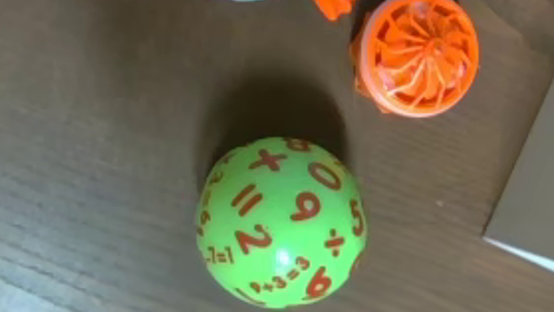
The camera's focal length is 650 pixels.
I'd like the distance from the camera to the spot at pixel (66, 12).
roughly 262 mm
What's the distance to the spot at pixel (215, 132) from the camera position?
roughly 278 mm
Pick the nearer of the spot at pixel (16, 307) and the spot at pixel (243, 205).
the spot at pixel (243, 205)
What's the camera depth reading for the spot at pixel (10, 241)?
roughly 261 mm
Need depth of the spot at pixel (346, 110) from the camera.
roughly 292 mm
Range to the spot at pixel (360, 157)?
roughly 295 mm
